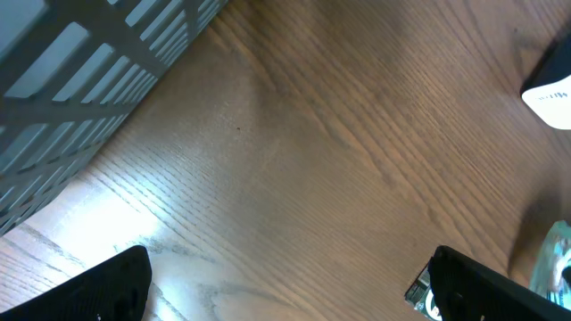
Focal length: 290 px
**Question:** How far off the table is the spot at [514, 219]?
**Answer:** 0.0 centimetres.

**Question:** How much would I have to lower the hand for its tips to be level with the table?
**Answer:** 21.3 centimetres.

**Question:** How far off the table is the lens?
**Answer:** 30.1 centimetres.

